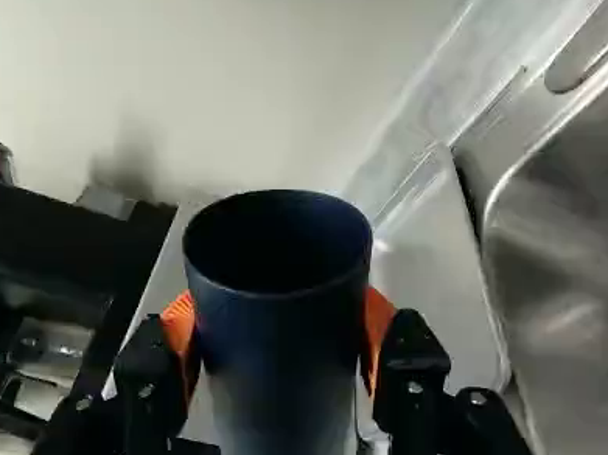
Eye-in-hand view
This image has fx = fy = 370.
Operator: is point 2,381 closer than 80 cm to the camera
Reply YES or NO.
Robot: YES
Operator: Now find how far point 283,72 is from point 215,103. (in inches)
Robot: That's roughly 4.5 in.
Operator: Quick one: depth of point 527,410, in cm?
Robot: Somewhere near 30.9 cm.
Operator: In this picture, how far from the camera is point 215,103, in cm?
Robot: The depth is 54.4 cm.
